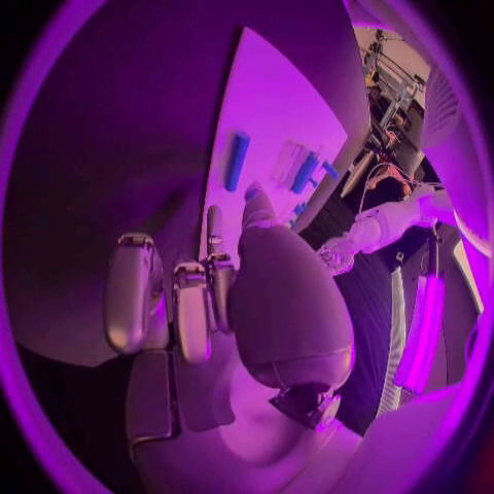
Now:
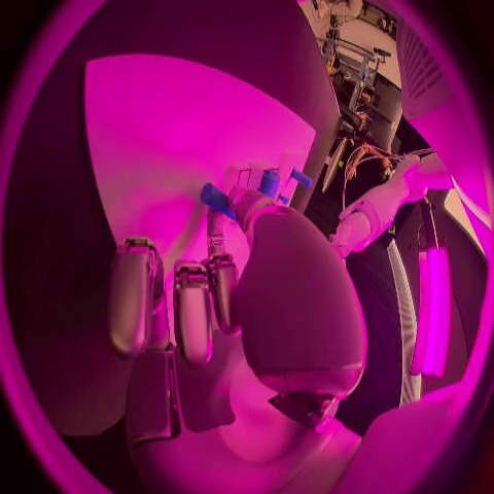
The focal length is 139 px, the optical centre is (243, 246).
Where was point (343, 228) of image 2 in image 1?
[357, 228]
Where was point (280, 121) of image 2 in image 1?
[325, 119]
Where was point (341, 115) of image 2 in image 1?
[371, 128]
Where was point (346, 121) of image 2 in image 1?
[375, 136]
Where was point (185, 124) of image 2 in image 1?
[276, 97]
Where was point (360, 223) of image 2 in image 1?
[373, 228]
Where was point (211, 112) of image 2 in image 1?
[290, 96]
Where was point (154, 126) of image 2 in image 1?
[262, 88]
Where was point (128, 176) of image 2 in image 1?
[238, 110]
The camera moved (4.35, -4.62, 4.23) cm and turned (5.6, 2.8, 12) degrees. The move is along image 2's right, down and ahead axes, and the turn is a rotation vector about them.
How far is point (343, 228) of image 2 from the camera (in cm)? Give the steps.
Same point in image 1: (357, 228)
Lens distortion: too large to triangulate
Estimated depth ≈ 33.6 cm
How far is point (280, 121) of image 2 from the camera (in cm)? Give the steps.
Same point in image 1: (325, 119)
Lens distortion: too large to triangulate
Estimated depth ≈ 15.3 cm
